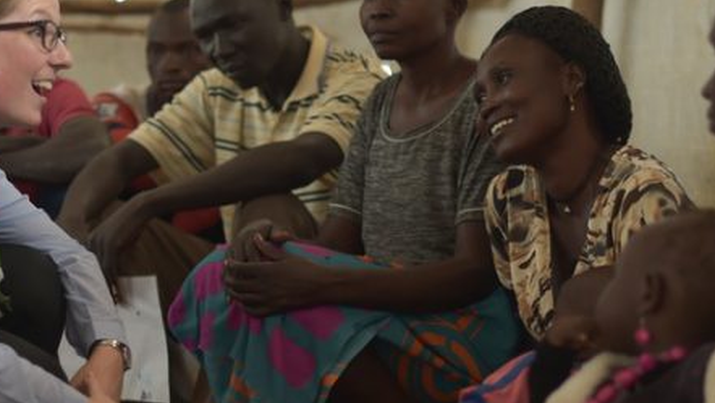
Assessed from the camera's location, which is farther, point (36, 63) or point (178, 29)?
point (178, 29)

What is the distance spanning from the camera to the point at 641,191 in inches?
101

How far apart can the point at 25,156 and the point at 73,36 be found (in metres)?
2.18

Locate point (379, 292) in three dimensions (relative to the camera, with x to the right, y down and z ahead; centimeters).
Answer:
(4, 18, 303)

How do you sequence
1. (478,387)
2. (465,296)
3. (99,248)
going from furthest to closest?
(99,248) > (465,296) > (478,387)

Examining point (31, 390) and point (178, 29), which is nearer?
point (31, 390)

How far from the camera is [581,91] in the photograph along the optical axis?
277cm

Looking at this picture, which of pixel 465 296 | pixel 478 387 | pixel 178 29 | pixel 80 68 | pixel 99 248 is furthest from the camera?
pixel 80 68

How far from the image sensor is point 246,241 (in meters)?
3.13

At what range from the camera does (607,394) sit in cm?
191

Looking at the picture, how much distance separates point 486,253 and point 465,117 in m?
0.35

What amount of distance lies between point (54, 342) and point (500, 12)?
9.82ft

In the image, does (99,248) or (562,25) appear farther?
(99,248)

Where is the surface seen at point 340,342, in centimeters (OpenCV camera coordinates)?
(-3, 28, 299)

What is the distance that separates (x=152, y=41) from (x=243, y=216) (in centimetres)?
147

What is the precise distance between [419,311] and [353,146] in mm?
622

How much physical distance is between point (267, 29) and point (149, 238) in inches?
25.4

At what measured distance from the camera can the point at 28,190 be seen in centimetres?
459

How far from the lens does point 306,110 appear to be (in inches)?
159

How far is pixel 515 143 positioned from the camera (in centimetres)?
273

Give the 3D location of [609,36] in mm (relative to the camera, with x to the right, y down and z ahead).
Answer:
(772, -506, 4670)

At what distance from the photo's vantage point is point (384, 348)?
3.04 metres

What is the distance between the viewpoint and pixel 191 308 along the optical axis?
325 centimetres
